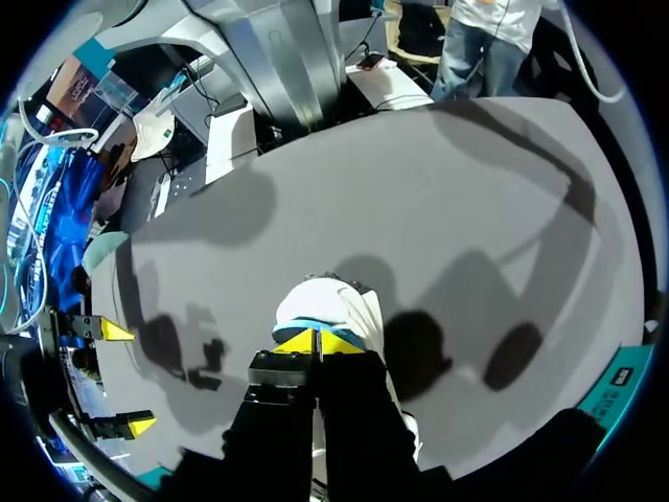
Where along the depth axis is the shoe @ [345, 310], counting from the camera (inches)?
approx. 5 inches
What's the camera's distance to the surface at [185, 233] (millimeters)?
approx. 339 millimeters
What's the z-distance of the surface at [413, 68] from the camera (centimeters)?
approx. 105 centimeters
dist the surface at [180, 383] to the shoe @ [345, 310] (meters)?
approx. 0.35 meters
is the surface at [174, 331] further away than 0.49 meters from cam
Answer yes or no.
no
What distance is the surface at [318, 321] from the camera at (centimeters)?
approx. 13 centimeters
